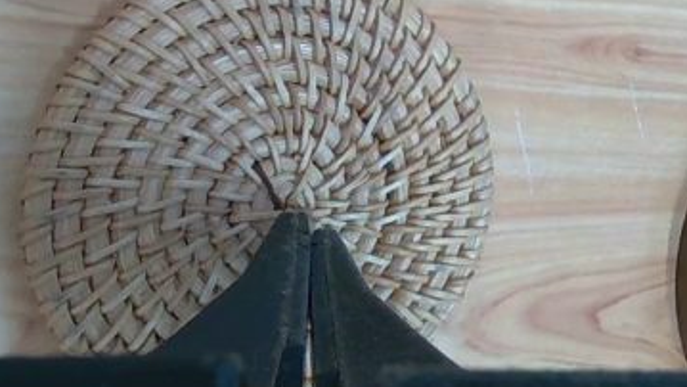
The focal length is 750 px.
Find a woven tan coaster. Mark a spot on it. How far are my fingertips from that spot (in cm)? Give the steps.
Where the fingertips would meet: pixel (308, 238), depth: about 14.9 cm
Woven tan coaster: pixel (268, 81), depth: about 14.4 cm
Ahead = object depth - fingertip depth = 14.4 - 14.9 = -0.5 cm
Right of the fingertips: about -0.8 cm
Down from the fingertips: about -3.1 cm
Straight-line distance = sqrt(ahead^2 + right^2 + down^2) = sqrt((-0.5)^2 + (-0.8)^2 + (-3.1)^2) = 3.2 cm
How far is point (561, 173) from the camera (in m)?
0.182
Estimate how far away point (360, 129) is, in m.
0.153
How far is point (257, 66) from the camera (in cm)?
14.3
